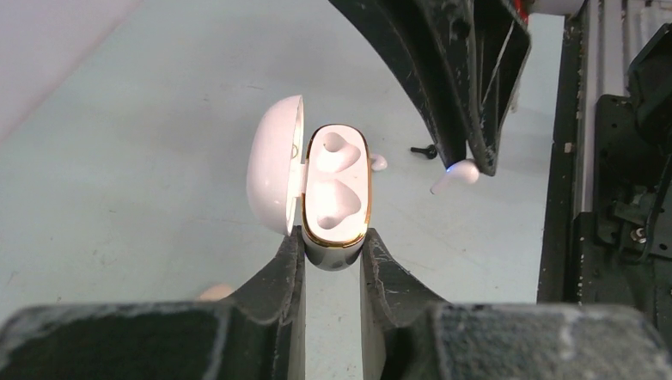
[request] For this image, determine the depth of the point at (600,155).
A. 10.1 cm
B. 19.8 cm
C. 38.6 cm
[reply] C
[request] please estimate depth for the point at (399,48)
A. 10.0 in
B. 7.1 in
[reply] B
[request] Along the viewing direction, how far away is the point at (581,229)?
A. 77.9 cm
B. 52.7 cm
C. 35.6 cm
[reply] C
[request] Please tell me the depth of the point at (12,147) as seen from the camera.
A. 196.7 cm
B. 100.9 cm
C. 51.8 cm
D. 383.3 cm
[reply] C
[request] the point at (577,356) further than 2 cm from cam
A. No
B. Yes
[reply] B
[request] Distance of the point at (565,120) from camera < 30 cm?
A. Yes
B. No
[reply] B
